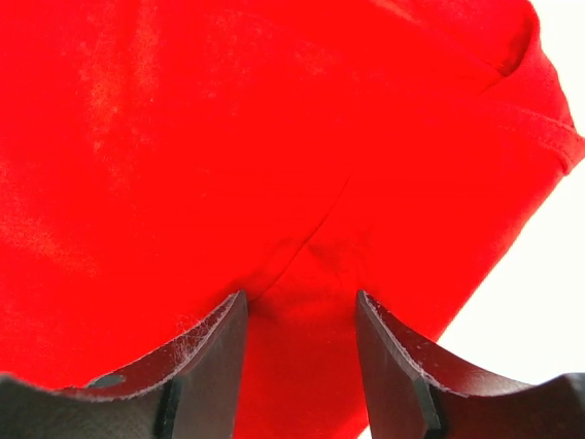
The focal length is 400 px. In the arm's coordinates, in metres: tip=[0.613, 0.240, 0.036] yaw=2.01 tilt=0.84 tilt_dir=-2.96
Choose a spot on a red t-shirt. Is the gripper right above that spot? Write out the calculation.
Red t-shirt: at (183, 155)
Going straight down, the gripper lands at: (293, 299)
Gap right in the picture ≈ -0.040 m
Gap up in the picture ≈ 0.056 m
Picture right, in the arm's axes = (cos(yaw), sin(yaw)) = (cos(2.01), sin(2.01)) = (-0.425, 0.905)
Picture up, in the arm's axes = (-sin(yaw), cos(yaw)) = (-0.905, -0.425)
Move = gap right × picture right + gap up × picture up = -0.040 × (-0.425, 0.905) + 0.056 × (-0.905, -0.425) = (-0.034, -0.060) m
New position = tip + move = (0.613, 0.240) + (-0.034, -0.060) = (0.579, 0.180) m
Length of the move = √((-0.034)² + (-0.060)²) = 0.069 m
Lined up (within 0.02 m)? 0.069 ≥ 0.02, so no
